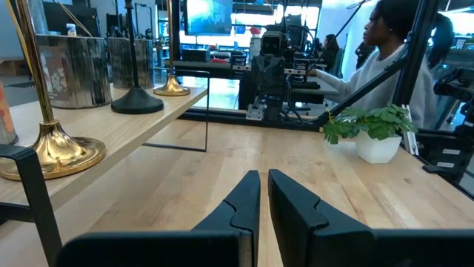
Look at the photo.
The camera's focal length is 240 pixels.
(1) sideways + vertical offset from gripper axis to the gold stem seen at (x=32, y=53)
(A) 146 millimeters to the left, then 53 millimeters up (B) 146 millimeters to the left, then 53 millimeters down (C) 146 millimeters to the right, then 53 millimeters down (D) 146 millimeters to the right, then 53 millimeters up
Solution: A
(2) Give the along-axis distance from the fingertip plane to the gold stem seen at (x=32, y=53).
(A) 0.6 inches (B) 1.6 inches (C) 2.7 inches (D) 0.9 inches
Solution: C
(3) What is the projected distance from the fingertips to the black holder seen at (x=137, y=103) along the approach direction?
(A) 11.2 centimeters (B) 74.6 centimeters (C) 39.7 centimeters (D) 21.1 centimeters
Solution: D
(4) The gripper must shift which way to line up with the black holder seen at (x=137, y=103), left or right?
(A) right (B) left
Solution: B
